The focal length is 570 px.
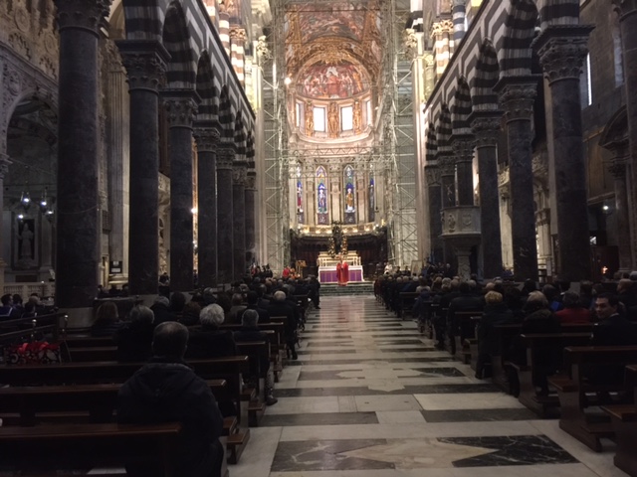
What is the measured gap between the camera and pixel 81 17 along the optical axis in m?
8.80

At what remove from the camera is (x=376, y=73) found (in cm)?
4812

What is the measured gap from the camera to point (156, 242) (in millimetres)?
11445

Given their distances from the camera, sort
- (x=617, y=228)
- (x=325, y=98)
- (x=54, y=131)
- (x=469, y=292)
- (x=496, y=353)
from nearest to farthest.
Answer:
(x=496, y=353)
(x=469, y=292)
(x=617, y=228)
(x=54, y=131)
(x=325, y=98)

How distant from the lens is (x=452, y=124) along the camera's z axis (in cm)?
2216

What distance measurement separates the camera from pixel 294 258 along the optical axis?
148 feet

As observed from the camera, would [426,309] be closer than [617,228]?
Yes

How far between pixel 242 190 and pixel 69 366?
67.5 ft

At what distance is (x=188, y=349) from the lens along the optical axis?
17.1 ft

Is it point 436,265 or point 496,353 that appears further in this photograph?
point 436,265

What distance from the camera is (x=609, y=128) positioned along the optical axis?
1597 cm

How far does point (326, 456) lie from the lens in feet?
15.9

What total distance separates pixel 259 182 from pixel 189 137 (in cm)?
1615

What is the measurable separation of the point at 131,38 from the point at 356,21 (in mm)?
34889

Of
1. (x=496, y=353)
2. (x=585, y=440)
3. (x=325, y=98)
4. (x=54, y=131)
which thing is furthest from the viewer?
(x=325, y=98)

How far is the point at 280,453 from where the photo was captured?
4.97m

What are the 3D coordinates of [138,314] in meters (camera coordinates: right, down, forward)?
(-1.65, 0.70, 5.25)

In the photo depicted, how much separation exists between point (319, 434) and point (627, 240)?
551 inches

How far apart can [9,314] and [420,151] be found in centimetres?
2279

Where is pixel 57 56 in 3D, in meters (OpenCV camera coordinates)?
(-8.76, -6.12, 19.17)

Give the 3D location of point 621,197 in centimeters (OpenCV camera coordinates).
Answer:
(877, -120, 1655)

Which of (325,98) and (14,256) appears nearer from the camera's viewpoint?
(14,256)

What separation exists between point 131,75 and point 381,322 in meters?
9.15
